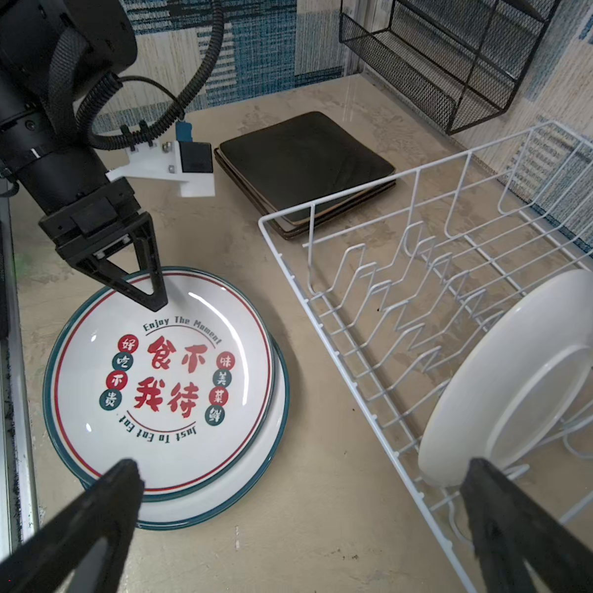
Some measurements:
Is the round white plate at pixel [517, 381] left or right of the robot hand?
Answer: right
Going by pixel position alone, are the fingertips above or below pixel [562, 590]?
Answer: above
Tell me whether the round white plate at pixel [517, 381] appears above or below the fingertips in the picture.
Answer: above
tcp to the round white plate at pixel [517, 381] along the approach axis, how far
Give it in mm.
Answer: around 101 mm
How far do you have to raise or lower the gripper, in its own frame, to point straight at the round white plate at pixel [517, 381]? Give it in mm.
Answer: 54 mm down
